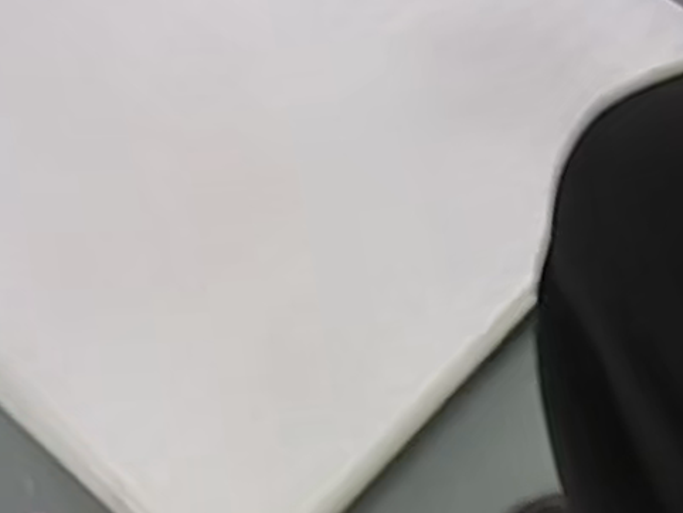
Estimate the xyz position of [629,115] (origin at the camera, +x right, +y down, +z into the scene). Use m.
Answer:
(0.100, -0.049, 0.358)

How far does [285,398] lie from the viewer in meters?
0.745

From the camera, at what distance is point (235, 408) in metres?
0.742

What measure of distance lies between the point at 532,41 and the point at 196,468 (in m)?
0.434

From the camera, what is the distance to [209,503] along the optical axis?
0.699 metres

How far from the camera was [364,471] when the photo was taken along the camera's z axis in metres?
0.720

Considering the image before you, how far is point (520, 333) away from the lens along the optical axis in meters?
0.755

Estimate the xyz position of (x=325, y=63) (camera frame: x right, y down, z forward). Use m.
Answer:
(-0.013, -0.166, 0.905)

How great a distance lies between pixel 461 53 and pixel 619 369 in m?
0.532

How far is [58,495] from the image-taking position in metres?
0.772

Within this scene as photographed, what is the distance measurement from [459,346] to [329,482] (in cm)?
13.1

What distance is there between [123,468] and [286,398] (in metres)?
0.116

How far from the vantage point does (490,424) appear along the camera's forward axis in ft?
2.466

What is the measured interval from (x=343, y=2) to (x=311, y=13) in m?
0.030

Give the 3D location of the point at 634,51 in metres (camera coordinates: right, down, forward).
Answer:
(0.235, -0.164, 0.830)

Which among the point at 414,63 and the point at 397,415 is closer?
the point at 397,415

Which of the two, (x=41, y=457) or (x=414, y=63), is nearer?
(x=41, y=457)

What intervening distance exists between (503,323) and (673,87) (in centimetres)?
40.6

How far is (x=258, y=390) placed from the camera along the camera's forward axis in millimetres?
749

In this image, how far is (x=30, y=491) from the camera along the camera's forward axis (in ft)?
2.584
